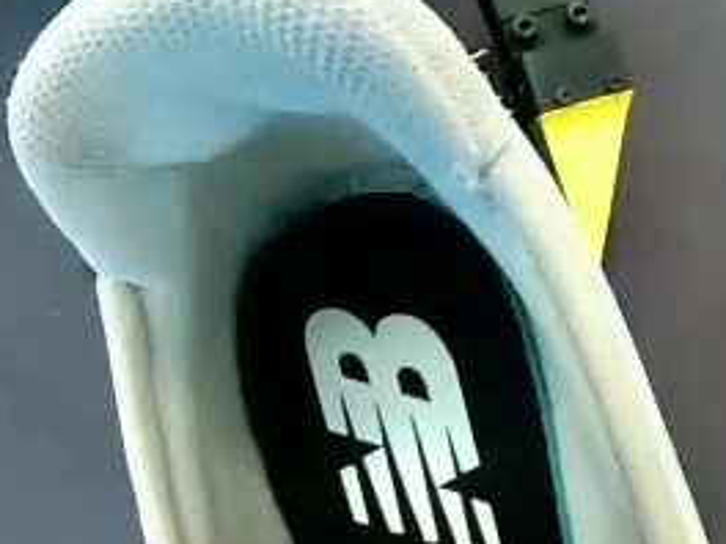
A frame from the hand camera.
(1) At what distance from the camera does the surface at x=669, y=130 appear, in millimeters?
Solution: 146 mm
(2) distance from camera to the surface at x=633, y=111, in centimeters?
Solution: 14.9 cm
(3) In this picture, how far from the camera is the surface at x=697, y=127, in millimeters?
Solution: 144 mm
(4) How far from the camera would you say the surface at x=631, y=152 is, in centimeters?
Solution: 14.8 cm
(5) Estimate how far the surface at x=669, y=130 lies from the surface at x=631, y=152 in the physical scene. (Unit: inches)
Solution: 0.6 in
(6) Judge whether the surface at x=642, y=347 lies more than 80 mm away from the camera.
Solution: yes
